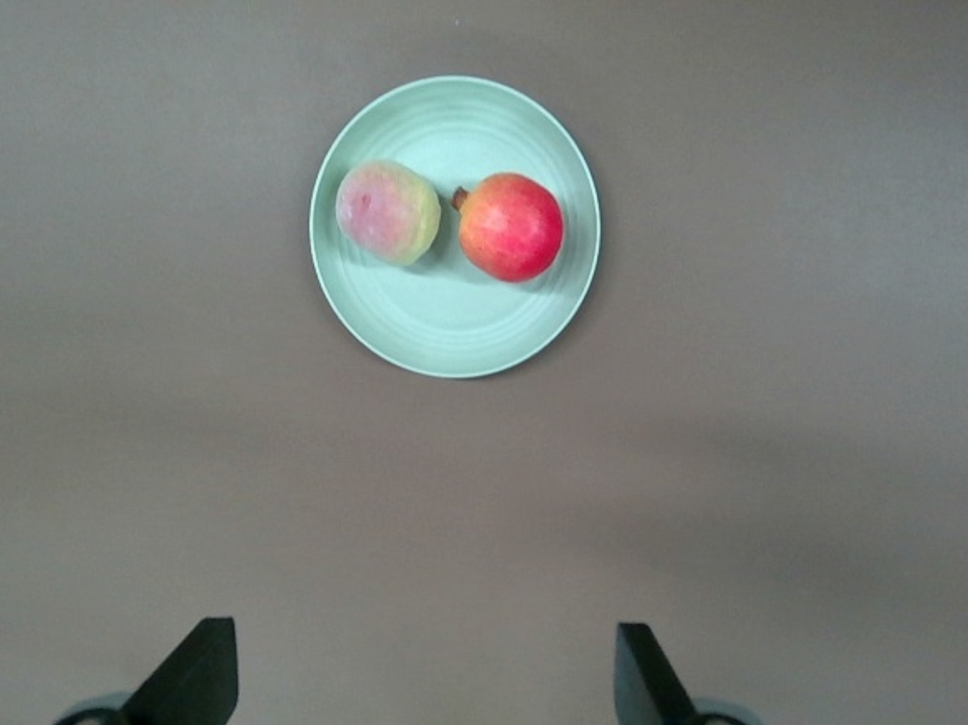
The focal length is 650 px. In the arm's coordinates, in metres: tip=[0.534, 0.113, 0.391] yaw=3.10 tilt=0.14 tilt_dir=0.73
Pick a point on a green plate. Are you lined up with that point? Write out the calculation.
Green plate: at (434, 316)
Going straight down, the gripper lands at: (504, 372)
Offset right in the picture ~ -0.057 m
Offset up in the picture ~ 0.049 m
Picture right, in the arm's axes = (cos(yaw), sin(yaw)) = (cos(3.10), sin(3.10)) = (-0.999, 0.042)
Picture up, in the arm's axes = (-sin(yaw), cos(yaw)) = (-0.042, -0.999)
Move = offset right * picture right + offset up * picture up = -0.057 * (-0.999, 0.042) + 0.049 * (-0.042, -0.999) = (0.055, -0.051) m
Target = tip + move = (0.534, 0.113) + (0.055, -0.051) = (0.589, 0.062) m
Distance to move = sqrt(0.055**2 + (-0.051)**2) = 0.075 m
Lined up (within 0.02 m)? 0.075 >= 0.02, so no
